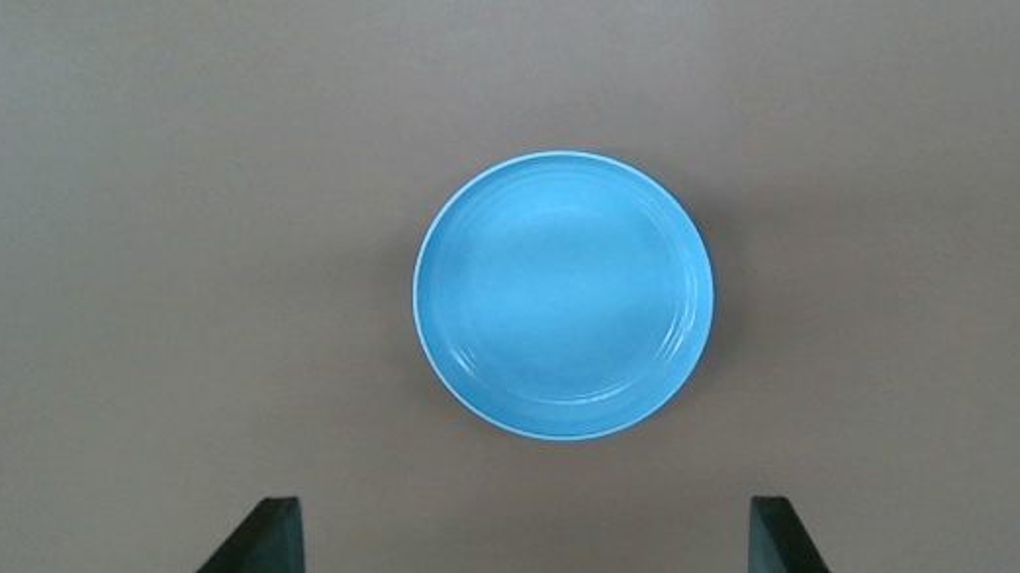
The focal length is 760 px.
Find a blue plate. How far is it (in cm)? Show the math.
Location: (562, 282)
Edge pixels: (414, 296), (711, 296)
Size in the image = 711 − 414 = 297 px
Real size ≈ 19.6 cm
Depth = focal length × real size / size in the image = 760 × 19.6 / 297 = 50.2 cm
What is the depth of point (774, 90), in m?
0.497
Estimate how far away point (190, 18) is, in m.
0.490
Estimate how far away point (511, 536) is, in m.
0.554
